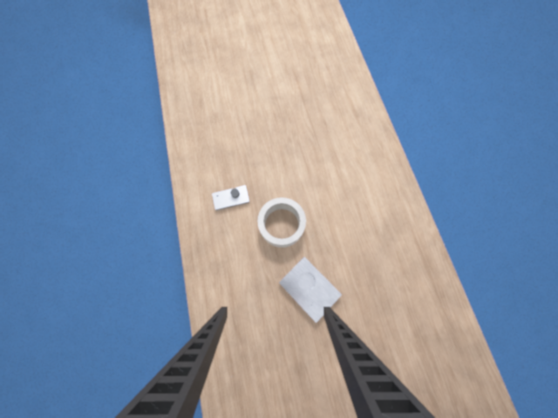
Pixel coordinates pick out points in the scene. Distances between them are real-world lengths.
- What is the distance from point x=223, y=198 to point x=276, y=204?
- 12.7 cm
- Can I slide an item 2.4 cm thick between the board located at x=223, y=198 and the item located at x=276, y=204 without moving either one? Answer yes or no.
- Yes
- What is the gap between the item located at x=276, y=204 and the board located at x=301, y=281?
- 3.6 cm
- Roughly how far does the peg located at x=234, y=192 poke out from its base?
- 1.2 cm
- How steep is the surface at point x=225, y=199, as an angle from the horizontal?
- 0°
